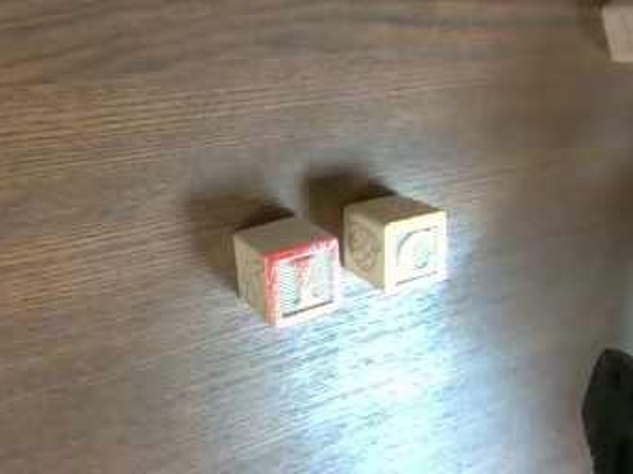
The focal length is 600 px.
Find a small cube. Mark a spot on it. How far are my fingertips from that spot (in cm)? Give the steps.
Where the fingertips would meet: at (244, 399), depth ≈ 9.5 cm
Small cube: at (284, 250), depth ≈ 21.4 cm
Ahead = object depth − fingertip depth = 21.4 − 9.5 = 11.9 cm
Right of the fingertips ≈ 1.3 cm
Down from the fingertips ≈ -1.1 cm
Total distance = √(ahead² + right² + down²) = √(11.9² + 1.3² + (-1.1)²) = 12.0 cm
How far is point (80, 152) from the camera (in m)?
0.208
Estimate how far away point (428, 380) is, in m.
0.300
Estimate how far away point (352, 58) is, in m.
0.244
